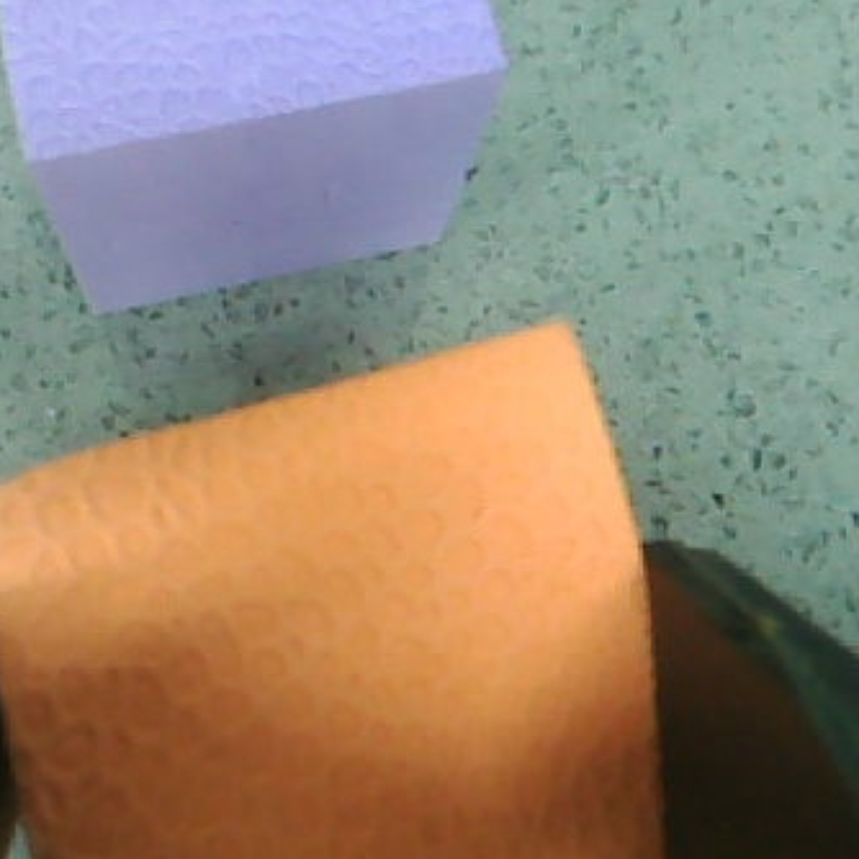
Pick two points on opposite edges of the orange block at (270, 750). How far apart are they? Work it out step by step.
True size ≈ 5.4 cm
Endpoints: (25, 811), (649, 657)
Apparent size = √((649 − 25)² + (811 − 657)²) = 643 px
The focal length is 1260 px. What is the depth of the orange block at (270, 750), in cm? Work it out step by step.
Depth = focal length × true size ÷ apparent size = 1260 × 5.4 ÷ 643 = 10.6 cm
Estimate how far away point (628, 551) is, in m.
0.11
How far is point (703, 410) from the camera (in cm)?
20.9
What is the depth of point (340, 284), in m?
0.21
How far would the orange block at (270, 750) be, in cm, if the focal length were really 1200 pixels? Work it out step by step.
Depth = focal length × true size ÷ apparent size = 1200 × 5.4 ÷ 643 = 10.1 cm
